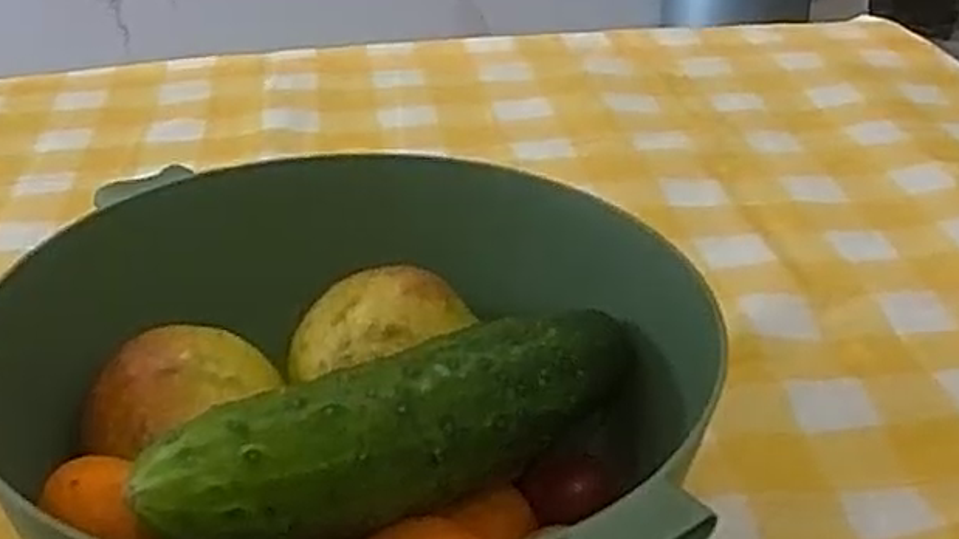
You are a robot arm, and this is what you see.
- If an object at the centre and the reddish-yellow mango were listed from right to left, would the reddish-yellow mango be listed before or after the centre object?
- after
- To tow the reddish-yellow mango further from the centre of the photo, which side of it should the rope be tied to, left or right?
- left
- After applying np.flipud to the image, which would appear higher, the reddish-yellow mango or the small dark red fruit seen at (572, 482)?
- the small dark red fruit
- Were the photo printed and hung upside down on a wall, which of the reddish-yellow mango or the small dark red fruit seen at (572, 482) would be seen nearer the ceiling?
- the small dark red fruit
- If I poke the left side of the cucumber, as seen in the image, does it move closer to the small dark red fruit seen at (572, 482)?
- yes
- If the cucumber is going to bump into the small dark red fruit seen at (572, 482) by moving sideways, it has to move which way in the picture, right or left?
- right
